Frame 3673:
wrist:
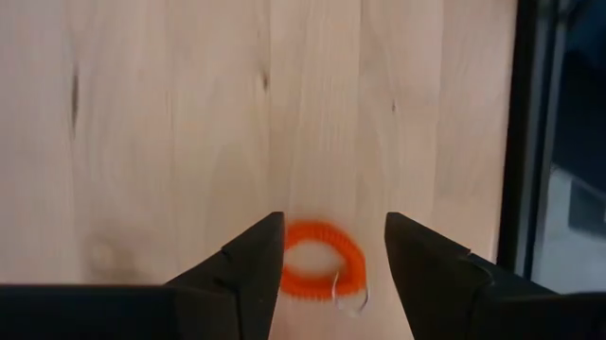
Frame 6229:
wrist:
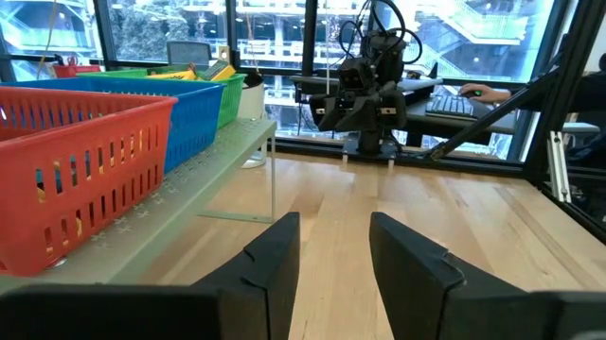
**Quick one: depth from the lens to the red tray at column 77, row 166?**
5.3 in

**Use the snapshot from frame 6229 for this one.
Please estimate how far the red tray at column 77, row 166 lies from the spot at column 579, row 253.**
22.1 in

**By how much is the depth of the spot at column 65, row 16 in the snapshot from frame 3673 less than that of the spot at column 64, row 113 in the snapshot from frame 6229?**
2.9 in

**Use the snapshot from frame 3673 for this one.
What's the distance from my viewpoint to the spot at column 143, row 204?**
5.9 in

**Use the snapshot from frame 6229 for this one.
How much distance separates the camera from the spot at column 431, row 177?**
25.2 in

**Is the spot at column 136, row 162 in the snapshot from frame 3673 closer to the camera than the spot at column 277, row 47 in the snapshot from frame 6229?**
yes

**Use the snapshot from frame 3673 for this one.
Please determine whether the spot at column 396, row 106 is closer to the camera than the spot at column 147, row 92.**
no

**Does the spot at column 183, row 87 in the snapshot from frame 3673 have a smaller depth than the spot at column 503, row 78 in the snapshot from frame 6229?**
yes

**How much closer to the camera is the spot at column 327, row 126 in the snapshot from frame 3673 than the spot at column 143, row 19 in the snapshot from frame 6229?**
107.9 in

